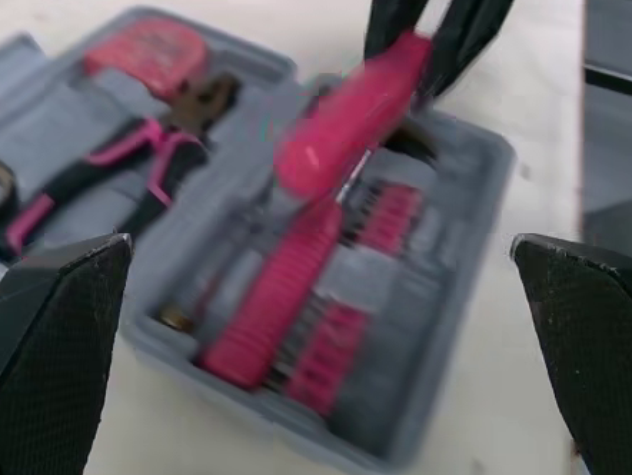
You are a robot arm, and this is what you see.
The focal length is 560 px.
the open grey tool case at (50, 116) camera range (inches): 11.1
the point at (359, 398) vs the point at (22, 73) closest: point at (359, 398)
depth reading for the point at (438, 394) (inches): 8.5
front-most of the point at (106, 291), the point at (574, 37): point at (106, 291)
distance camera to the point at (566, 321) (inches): 3.6
